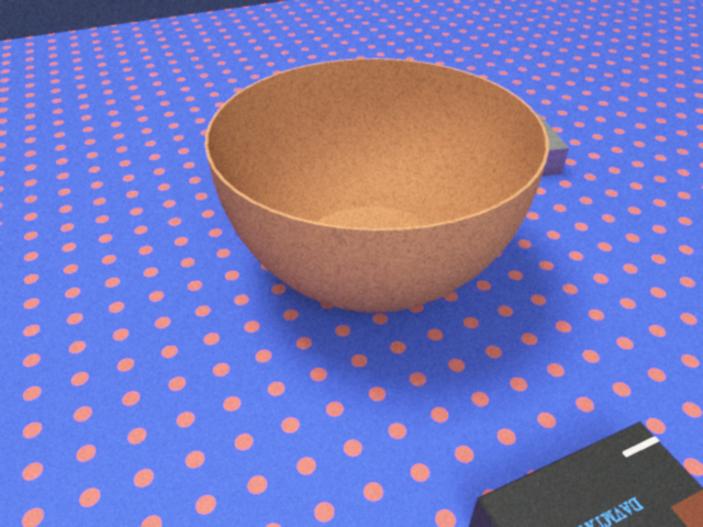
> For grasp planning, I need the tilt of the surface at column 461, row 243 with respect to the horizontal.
86°.
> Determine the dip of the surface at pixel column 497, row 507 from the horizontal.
0°.
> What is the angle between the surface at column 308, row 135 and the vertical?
20°.
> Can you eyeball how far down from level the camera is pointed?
42°.
